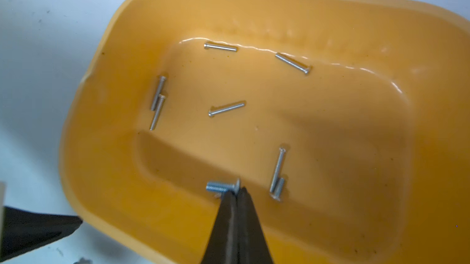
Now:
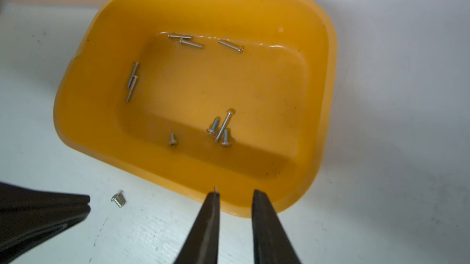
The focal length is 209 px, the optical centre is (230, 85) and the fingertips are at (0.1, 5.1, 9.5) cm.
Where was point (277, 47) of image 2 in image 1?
[360, 70]
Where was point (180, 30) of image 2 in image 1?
[221, 37]
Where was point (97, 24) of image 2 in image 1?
[115, 29]
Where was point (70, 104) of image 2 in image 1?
[80, 141]
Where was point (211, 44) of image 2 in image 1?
[264, 58]
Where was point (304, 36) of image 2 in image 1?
[424, 65]
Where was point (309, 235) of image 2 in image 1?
out of view
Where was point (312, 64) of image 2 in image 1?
[424, 105]
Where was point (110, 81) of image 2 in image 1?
[130, 99]
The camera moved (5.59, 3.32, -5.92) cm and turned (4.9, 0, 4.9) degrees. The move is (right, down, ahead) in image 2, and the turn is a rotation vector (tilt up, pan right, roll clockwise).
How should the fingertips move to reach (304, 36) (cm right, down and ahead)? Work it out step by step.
Same point in image 1: (424, 65)
Lens distortion: small
Corrected for the turn = (424, 65) rotated by (-4.9, 0, -4.9) degrees = (421, 67)
Parallax in x = 421 - 304 = 117 px
Pixels from centre = 421 - 230 = 191 px
Depth = (focal length * move right - pixels from centre * move ahead) / parallax = (209 * 5.59 - 191 * (-5.92)) / 117 = (1168.31 - (-1130.72)) / 117 = 2299.03 / 117 = 19.6 cm
Right of the camera: about 7.0 cm
Down from the camera: about -4.3 cm
Offset = (right, down, depth) - fingertips = (7.0, -4.3, 19.6) - (0.1, 5.1, 9.5) = (6.9, -9.4, 10.1) cm
Would closing now pinch that exact spot? no
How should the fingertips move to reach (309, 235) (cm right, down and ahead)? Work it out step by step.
Same point in image 1: out of view, so can't triangulate
Estimated depth: about 17.2 cm
Right of the camera: about 6.5 cm
Down from the camera: about 11.6 cm
Offset = (right, down, depth) - fingertips = (6.5, 11.6, 17.2) - (0.1, 5.1, 9.5) = (6.4, 6.5, 7.7) cm
Would closing now pinch that exact spot? no
